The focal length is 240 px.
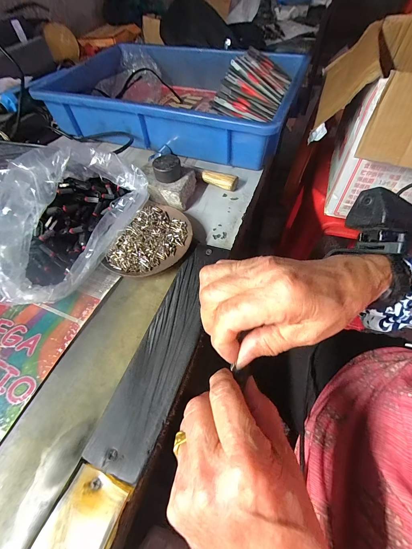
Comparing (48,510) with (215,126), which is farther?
(215,126)

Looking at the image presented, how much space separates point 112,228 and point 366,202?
267 millimetres

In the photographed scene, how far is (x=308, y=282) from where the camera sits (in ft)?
0.49

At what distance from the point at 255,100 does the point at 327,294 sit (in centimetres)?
39.9

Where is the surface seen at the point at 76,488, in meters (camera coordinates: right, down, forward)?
(-0.095, 0.157, 0.179)

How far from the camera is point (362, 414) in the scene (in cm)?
24.2

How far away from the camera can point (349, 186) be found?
0.45 m

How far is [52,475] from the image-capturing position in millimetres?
181

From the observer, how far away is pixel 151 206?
1.071ft

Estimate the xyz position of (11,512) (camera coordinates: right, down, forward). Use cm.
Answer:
(-13.7, 16.8, 17.1)

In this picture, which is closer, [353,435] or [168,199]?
[353,435]

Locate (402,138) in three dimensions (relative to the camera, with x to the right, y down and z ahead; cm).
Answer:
(26.8, -18.6, 33.2)

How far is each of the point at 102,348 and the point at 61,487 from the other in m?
0.10

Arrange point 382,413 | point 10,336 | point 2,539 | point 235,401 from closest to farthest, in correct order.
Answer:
point 235,401, point 2,539, point 382,413, point 10,336

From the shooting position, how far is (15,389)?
22.0 cm

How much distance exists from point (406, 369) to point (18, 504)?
341 mm

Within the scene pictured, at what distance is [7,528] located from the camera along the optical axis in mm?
166

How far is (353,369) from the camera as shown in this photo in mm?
310

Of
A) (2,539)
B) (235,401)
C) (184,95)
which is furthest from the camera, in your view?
(184,95)

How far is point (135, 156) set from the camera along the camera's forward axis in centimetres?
43.2

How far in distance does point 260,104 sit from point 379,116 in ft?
0.59

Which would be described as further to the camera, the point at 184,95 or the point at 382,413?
the point at 184,95

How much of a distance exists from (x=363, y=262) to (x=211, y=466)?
16.9cm
